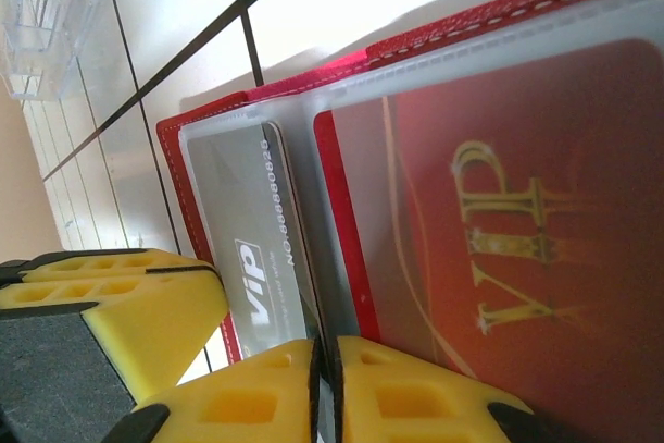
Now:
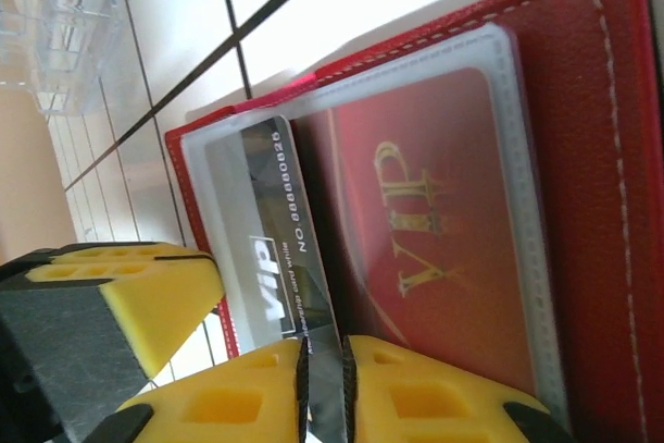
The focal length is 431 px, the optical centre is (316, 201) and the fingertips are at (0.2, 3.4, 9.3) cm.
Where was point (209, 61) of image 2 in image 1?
[204, 37]
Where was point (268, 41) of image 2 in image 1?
[284, 11]
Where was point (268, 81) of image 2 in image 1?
[288, 62]
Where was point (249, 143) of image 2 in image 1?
[267, 135]
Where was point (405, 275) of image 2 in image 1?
[489, 309]
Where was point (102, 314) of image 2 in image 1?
[87, 345]
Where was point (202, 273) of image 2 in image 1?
[203, 289]
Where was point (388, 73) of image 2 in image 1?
[482, 49]
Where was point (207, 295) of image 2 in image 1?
[209, 315]
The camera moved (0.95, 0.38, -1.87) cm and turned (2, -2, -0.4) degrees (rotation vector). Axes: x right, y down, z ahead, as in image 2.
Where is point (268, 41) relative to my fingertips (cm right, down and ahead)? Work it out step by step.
In image 1: (284, 11)
Lens distortion: small
Corrected for the turn = (284, 11) rotated by (-2, 2, 0.4) degrees = (301, 29)
Shift in x = 301 - 268 = 33 px
Pixels from centre = 301 - 316 = -15 px
Depth = (focal length * move right - pixels from centre * move ahead) / shift = (431 * 0.95 - (-15) * (-1.87)) / 33 = (409.45 - 28.05) / 33 = 381.4 / 33 = 11.6 cm
Right of the camera = (x - centre x) * depth / focal length = (268 - 316) * 11.6 / 431 = -1.3 cm
Down from the camera = (y - centre y) * depth / focal length = (41 - 201) * 11.6 / 431 = -4.3 cm
Offset = (right, down, depth) - fingertips = (-1.3, -4.3, 11.6) - (0.2, 3.4, 9.3) = (-1.5, -7.7, 2.3) cm
Between the fingers? no
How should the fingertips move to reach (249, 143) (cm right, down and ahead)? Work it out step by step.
In image 1: (267, 135)
Lens distortion: small
Corrected for the turn = (267, 135) rotated by (-2, 2, 0.4) degrees = (283, 150)
Shift in x = 283 - 249 = 34 px
Pixels from centre = 283 - 316 = -33 px
Depth = (focal length * move right - pixels from centre * move ahead) / shift = (431 * 0.95 - (-33) * (-1.87)) / 34 = (409.45 - 61.71) / 34 = 347.74 / 34 = 10.2 cm
Right of the camera = (x - centre x) * depth / focal length = (249 - 316) * 10.2 / 431 = -1.6 cm
Down from the camera = (y - centre y) * depth / focal length = (143 - 201) * 10.2 / 431 = -1.4 cm
Offset = (right, down, depth) - fingertips = (-1.6, -1.4, 10.2) - (0.2, 3.4, 9.3) = (-1.8, -4.8, 0.9) cm
Between the fingers? no
